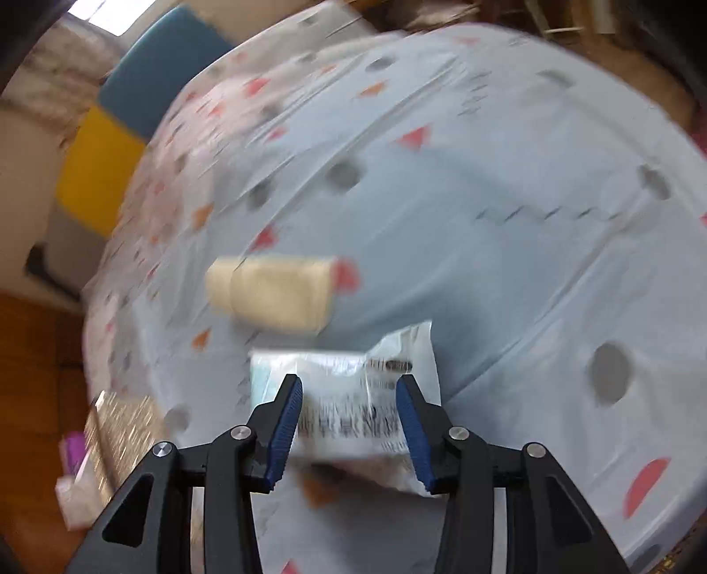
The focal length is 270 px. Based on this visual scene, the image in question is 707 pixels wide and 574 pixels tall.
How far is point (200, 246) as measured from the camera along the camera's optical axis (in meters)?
0.262

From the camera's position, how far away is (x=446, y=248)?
0.145m

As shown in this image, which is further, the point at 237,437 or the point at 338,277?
the point at 338,277

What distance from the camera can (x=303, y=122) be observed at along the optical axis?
238 millimetres

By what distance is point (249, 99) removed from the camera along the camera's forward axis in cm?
27.4

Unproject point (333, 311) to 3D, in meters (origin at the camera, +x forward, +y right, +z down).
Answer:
(0.172, -0.009, 0.003)

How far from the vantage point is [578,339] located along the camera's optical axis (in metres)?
0.098

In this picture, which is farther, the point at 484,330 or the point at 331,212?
the point at 331,212

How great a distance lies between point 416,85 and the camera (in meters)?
0.179

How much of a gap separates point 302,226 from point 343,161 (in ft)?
0.210

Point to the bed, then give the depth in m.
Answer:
(508,247), 0.126 m

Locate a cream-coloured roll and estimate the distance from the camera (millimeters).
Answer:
(274, 289), 164 millimeters

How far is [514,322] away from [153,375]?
0.358 m

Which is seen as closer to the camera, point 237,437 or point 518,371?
point 237,437

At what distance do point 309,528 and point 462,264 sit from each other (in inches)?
7.87

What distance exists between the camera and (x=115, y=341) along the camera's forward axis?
0.418m

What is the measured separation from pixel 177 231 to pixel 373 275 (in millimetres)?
321

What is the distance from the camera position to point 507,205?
0.426ft

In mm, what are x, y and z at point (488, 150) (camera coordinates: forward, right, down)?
(140, 94, -105)

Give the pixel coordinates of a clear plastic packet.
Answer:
(349,398)
